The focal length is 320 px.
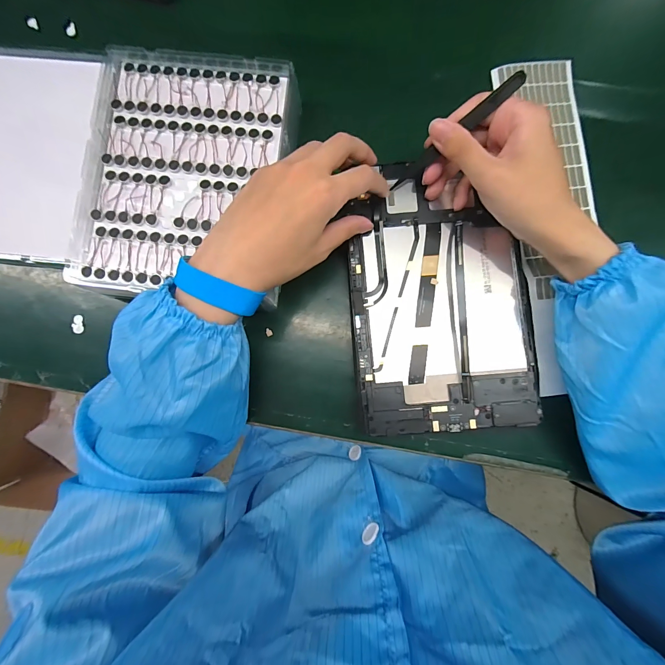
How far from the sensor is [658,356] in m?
0.222

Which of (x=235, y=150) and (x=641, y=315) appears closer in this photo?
(x=641, y=315)

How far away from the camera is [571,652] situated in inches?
7.64

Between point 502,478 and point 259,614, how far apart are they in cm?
93.7

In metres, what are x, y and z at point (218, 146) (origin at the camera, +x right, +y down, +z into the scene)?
(-0.101, -0.165, 0.281)

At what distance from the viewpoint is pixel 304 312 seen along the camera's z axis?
1.004 ft

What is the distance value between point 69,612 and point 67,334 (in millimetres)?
222

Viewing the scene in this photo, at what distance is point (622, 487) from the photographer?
25.5cm

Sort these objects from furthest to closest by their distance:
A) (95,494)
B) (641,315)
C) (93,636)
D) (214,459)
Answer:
(214,459) > (95,494) > (641,315) > (93,636)

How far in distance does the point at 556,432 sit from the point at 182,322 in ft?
1.113

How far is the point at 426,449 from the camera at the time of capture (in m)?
0.291

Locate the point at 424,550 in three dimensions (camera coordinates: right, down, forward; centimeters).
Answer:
(7.6, 18.2, 26.4)

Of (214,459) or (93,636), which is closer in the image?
(93,636)

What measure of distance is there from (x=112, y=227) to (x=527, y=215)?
33.8cm

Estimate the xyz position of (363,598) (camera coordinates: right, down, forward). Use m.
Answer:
(0.023, 0.198, 0.236)

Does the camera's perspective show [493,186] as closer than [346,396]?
Yes

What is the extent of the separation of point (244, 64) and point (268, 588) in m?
0.456

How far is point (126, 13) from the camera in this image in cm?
33.6

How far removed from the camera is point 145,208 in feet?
0.910

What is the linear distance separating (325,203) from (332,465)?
0.308 metres

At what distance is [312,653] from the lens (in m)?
0.194

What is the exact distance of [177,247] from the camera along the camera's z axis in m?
0.274

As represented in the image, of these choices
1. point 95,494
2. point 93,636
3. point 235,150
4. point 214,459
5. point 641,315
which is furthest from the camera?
point 214,459
